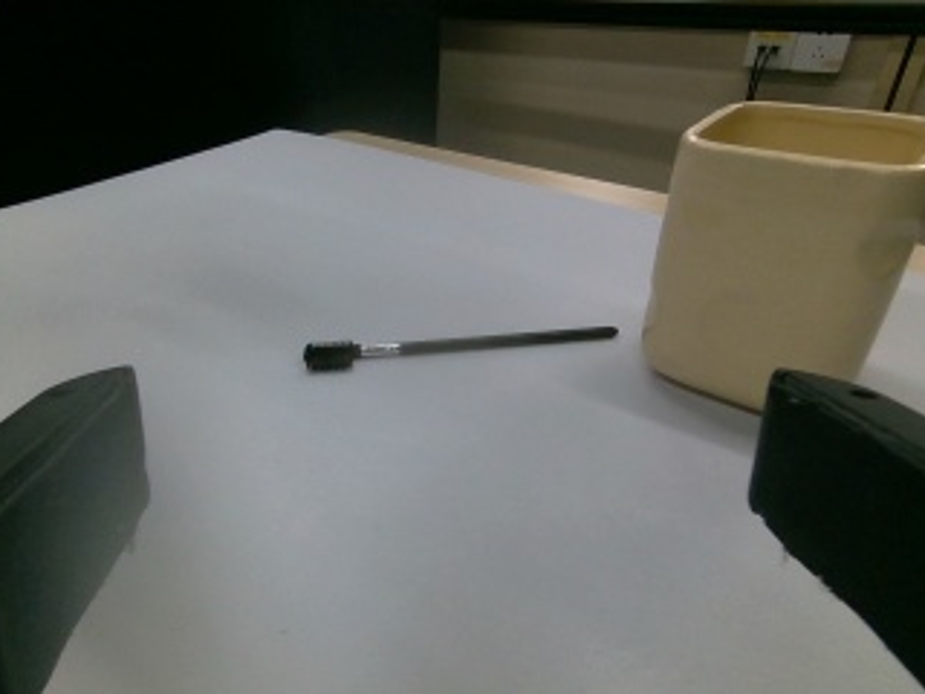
point-to-point distance the thin black brush at pixel x=458, y=345–the beige square cup at pixel x=799, y=244 ... 6.1 inches
farther object (the beige square cup | the thin black brush) ... The thin black brush
the beige square cup size along longest axis ... 5.2 inches
